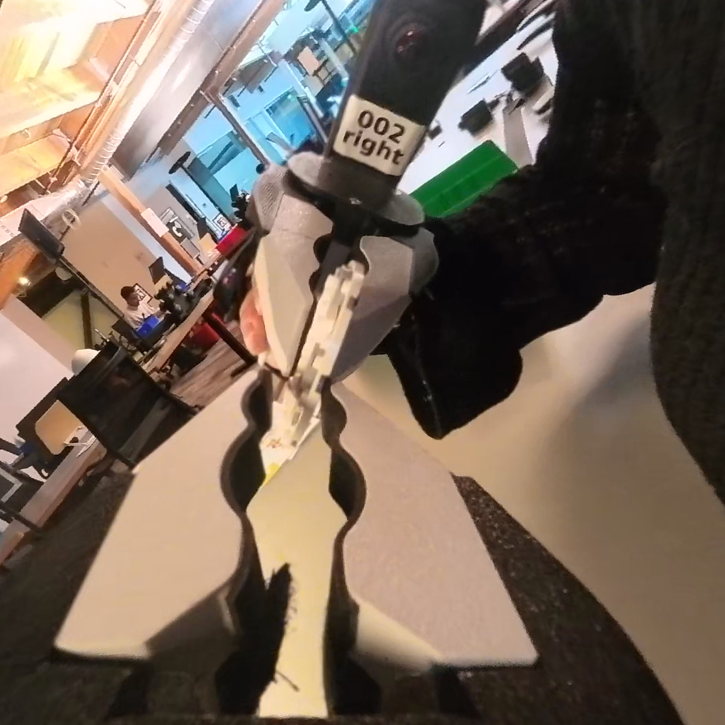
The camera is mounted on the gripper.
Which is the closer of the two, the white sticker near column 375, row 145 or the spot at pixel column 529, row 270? It's the white sticker near column 375, row 145.
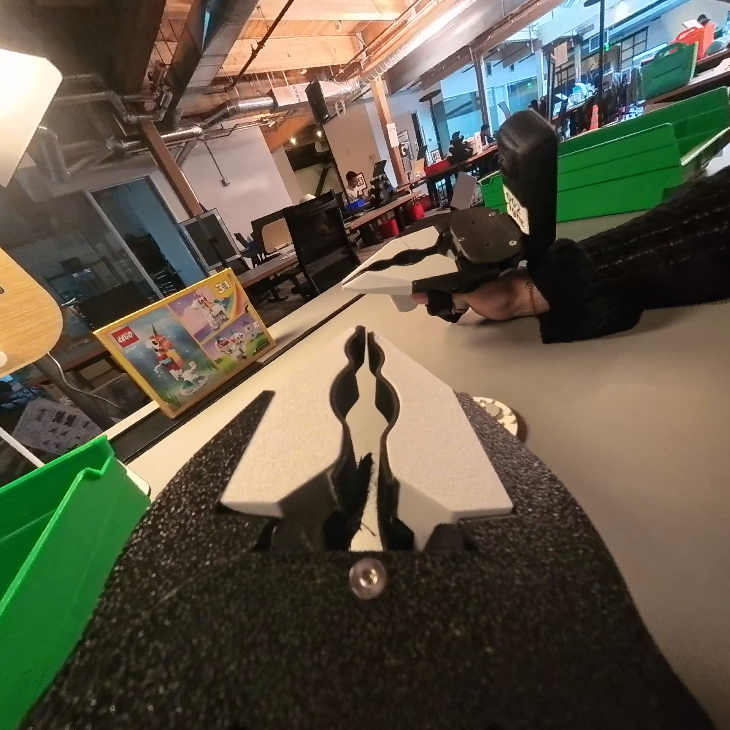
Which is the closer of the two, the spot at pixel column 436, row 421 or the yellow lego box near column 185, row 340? It's the spot at pixel column 436, row 421.
